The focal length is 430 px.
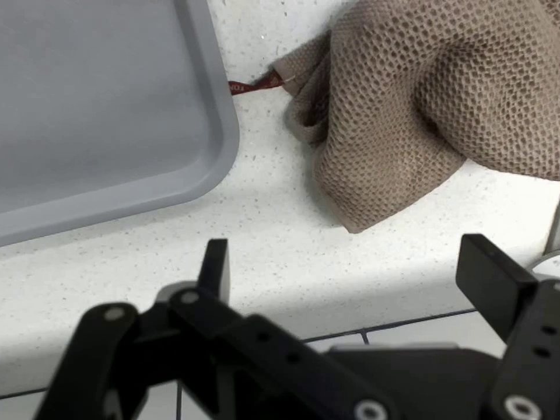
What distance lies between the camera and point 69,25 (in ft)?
0.83

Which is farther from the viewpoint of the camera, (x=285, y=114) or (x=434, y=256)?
(x=434, y=256)

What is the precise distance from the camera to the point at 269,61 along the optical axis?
0.950ft

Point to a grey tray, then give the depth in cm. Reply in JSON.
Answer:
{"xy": [119, 116], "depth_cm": 29.1}

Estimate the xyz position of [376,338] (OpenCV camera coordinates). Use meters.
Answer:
(0.105, 0.140, 0.470)

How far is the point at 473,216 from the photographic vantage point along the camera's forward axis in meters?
0.40

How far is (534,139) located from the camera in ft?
0.95

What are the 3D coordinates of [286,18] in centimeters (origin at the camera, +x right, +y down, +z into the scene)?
(0.4, -12.4, 27.5)

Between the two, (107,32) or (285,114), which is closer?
(107,32)

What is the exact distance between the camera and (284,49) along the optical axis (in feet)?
0.94

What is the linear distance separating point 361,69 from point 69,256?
280 mm

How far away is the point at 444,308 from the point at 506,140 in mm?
247

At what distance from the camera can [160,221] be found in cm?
35.2

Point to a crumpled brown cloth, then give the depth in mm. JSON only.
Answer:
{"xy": [388, 116], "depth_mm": 296}

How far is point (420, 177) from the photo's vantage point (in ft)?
1.08

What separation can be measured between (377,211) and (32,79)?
0.26 m

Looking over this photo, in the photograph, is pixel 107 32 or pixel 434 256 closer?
pixel 107 32

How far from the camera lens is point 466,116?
28.5cm

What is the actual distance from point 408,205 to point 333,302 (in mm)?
153
